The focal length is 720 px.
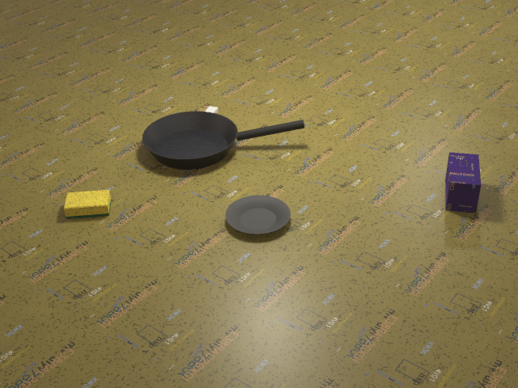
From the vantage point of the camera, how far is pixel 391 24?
247.3 centimetres

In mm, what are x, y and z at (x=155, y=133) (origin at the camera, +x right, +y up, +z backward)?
(-266, 155, -1854)

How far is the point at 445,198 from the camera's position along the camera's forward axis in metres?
1.622

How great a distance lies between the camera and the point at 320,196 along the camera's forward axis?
164.3 cm

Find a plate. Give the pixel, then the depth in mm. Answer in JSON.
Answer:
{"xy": [257, 214], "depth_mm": 1587}

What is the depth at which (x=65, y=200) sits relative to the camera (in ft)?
5.269

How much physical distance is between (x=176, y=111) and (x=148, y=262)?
64.7 centimetres

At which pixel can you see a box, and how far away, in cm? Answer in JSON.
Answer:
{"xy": [462, 183], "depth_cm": 154.0}

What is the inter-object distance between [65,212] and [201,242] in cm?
31.7

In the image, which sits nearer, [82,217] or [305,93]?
[82,217]

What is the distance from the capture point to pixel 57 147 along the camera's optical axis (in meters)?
1.856

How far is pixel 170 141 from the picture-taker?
6.100 ft

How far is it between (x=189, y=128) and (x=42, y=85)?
1.813 ft

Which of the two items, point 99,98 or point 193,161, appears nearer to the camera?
point 193,161

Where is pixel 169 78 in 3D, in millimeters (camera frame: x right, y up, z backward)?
(-270, 348, -2171)

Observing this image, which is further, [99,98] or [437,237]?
[99,98]

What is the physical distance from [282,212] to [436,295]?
15.22 inches

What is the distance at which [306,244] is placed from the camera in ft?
4.931

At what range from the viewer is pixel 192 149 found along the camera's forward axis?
182.0 centimetres
